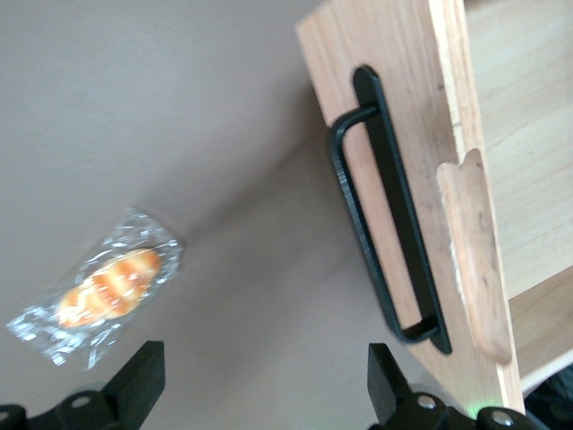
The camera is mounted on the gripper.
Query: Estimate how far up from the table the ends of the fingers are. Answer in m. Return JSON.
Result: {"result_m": 0.280}
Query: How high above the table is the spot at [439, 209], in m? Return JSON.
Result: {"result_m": 0.267}
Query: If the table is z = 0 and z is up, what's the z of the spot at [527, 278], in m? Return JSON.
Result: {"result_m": 0.179}
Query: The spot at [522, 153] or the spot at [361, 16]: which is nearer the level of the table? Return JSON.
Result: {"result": "spot at [522, 153]"}
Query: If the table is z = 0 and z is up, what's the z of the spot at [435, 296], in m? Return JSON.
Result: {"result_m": 0.248}
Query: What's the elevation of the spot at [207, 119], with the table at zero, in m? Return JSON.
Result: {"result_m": 0.000}
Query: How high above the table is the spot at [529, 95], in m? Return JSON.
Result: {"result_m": 0.178}
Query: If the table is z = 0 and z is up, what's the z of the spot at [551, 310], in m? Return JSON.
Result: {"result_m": 0.214}
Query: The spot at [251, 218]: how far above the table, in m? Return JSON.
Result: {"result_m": 0.000}
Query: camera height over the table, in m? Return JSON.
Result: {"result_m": 0.421}
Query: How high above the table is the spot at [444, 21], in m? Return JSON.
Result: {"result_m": 0.285}
